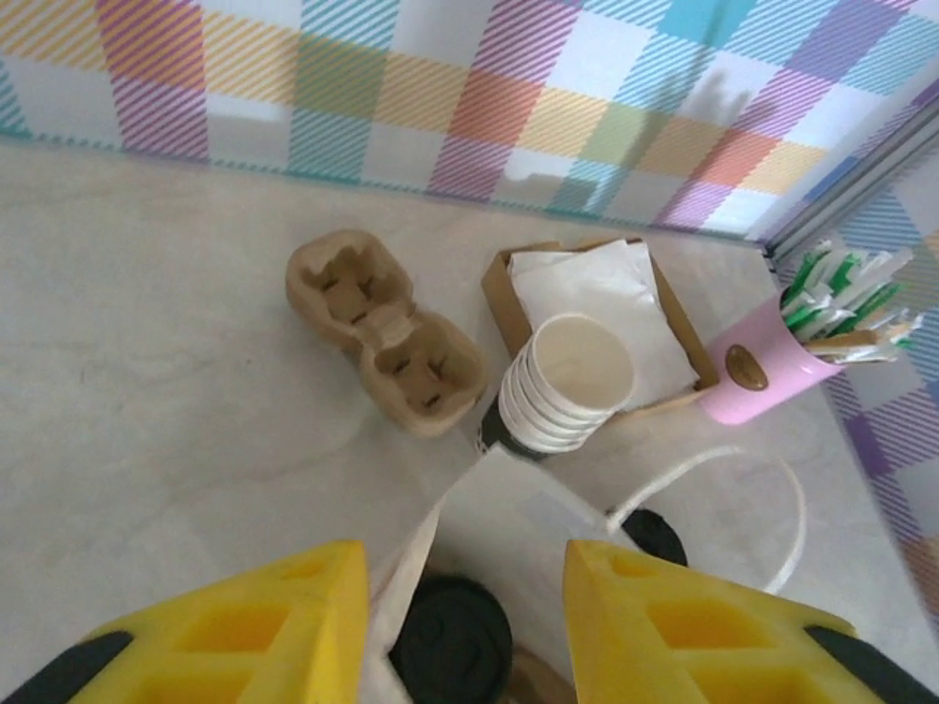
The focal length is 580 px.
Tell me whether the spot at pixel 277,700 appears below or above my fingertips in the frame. below
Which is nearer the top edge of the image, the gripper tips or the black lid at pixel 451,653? the gripper tips
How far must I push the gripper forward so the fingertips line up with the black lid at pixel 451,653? approximately 16.4 centimeters
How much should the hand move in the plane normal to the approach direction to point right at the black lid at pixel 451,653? left by 0.7 centimeters and down by 24.3 centimeters
